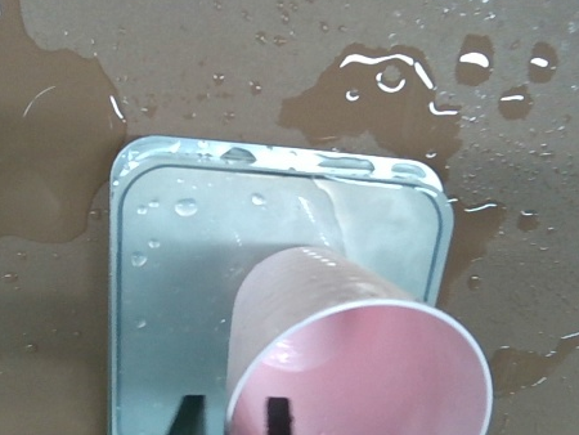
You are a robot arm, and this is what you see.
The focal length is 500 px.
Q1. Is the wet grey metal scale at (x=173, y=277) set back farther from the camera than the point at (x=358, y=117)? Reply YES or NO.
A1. NO

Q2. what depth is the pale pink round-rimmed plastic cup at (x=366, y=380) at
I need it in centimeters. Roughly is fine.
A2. 20 centimeters

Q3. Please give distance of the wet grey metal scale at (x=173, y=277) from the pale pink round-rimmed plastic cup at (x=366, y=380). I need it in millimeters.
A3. 90 millimeters

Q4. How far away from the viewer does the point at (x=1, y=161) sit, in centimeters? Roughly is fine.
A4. 21 centimeters

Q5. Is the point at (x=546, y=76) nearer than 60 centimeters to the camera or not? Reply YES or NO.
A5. YES

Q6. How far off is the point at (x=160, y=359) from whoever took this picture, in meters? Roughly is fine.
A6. 0.21 meters

